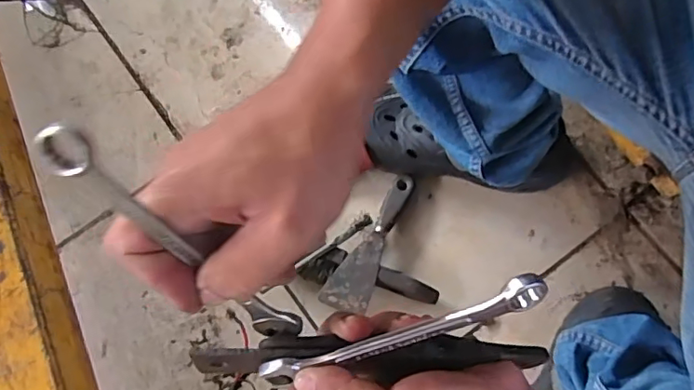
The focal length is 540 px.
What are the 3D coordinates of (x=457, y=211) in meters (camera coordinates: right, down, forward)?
(0.143, 0.022, 0.709)

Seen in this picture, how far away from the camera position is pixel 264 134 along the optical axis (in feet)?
0.72

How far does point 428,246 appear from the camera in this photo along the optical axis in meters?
0.69

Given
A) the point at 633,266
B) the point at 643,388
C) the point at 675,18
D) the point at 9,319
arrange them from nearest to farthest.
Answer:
the point at 675,18 < the point at 643,388 < the point at 9,319 < the point at 633,266

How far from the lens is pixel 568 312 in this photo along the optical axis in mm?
666

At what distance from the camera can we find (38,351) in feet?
1.67

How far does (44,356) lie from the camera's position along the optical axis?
1.666 ft

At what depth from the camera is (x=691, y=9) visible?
351 mm

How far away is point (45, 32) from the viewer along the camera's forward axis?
78.9cm

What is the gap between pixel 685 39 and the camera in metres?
0.35

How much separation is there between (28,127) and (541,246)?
663 mm

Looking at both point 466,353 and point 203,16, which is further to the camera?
point 203,16

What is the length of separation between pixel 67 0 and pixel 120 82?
16.7 cm

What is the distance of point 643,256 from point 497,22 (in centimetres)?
44.8

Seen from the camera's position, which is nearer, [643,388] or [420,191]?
[643,388]

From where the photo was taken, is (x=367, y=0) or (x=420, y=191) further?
(x=420, y=191)

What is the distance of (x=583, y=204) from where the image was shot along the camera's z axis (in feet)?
2.32

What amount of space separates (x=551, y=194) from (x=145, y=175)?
21.07 inches

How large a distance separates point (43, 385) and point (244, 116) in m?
0.42

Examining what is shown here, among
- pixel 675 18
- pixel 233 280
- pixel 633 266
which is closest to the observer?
pixel 233 280

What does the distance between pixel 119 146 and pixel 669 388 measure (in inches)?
26.43

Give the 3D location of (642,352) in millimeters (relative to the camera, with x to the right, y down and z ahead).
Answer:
(273, 146, 501)

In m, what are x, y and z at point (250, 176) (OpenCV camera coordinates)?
(-0.037, -0.007, 0.211)
